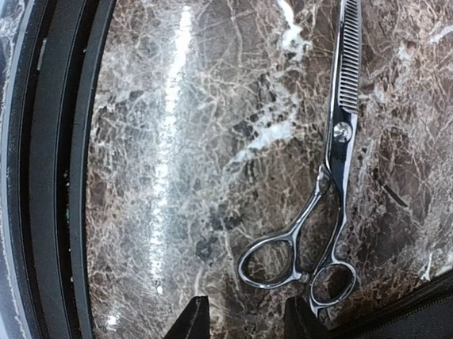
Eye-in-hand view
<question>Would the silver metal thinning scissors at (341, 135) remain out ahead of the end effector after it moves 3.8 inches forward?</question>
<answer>Nope.</answer>
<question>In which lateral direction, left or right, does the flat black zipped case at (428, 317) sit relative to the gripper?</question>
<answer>Right.</answer>
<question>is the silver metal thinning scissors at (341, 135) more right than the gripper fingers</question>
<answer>Yep.</answer>
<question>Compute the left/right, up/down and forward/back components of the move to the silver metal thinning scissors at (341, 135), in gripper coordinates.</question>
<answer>1.5 inches to the right, 2.1 inches up, 1.7 inches forward.</answer>
